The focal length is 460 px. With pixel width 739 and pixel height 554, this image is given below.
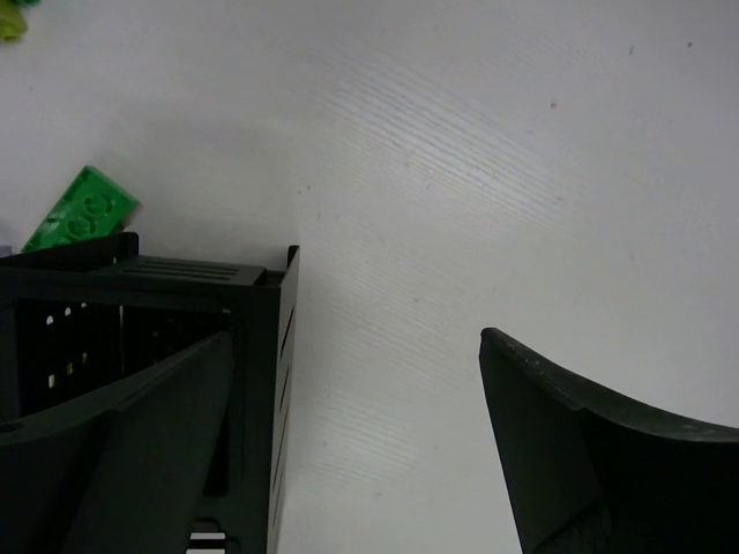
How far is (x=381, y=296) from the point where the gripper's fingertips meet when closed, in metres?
0.15

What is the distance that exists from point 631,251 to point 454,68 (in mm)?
173

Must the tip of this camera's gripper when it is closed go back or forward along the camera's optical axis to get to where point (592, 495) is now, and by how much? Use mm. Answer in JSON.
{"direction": "back", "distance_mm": 77}

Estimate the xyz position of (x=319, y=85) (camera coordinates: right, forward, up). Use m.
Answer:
(-0.032, 0.274, 0.117)

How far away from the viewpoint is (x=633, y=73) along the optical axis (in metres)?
0.29

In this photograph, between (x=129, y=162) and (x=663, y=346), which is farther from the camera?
(x=663, y=346)

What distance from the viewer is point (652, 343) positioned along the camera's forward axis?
1.083 feet

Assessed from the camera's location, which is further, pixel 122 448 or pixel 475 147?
pixel 475 147

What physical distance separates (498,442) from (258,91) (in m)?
0.24

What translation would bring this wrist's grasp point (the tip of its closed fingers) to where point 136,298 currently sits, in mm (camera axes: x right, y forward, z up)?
(-78, 12, 13)

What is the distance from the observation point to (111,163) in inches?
10.69

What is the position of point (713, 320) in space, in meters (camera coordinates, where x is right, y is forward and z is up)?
(0.250, 0.331, -0.029)

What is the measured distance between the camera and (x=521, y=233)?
0.30 meters

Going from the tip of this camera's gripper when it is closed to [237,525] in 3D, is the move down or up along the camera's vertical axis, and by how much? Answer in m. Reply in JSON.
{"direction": "down", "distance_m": 0.080}

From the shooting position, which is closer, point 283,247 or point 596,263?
point 283,247

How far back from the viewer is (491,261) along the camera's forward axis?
0.31 metres

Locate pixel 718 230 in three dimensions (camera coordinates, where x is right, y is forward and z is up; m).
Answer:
(0.244, 0.318, 0.035)

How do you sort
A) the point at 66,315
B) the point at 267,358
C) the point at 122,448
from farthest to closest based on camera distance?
the point at 66,315 → the point at 267,358 → the point at 122,448

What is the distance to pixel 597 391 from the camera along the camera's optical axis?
0.09m

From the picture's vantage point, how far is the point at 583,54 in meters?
0.28

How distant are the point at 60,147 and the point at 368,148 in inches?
7.21

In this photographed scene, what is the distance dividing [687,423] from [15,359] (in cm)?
19.9

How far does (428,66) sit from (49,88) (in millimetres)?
223

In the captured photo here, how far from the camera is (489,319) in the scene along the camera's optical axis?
314 mm

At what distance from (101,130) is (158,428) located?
239 mm

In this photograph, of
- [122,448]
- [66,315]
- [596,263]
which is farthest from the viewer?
[596,263]

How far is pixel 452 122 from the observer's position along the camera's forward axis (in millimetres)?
286
